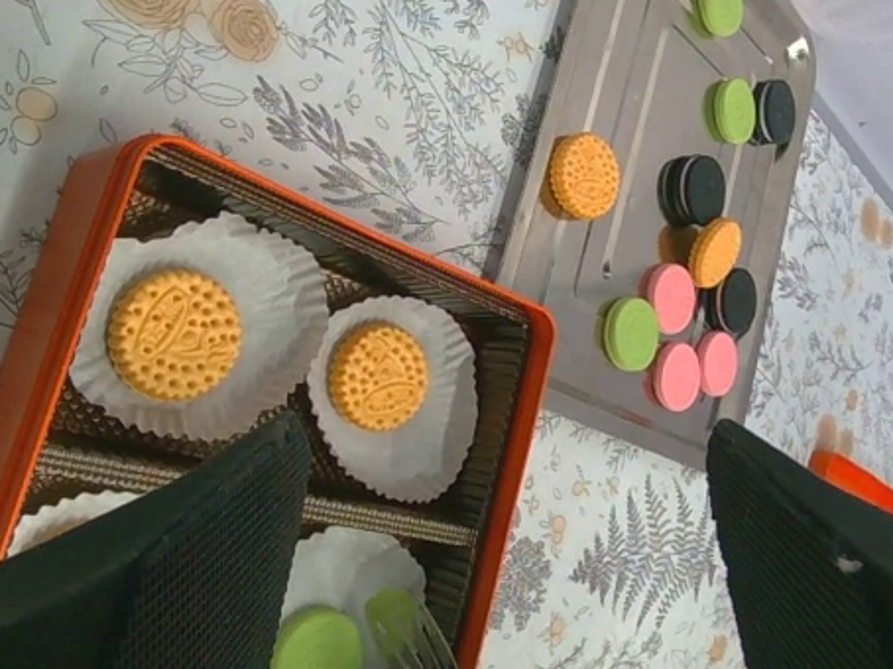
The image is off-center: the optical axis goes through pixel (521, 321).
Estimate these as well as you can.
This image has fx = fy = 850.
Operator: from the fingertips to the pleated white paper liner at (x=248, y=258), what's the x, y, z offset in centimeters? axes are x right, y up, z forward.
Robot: (-10.3, 4.3, 17.8)
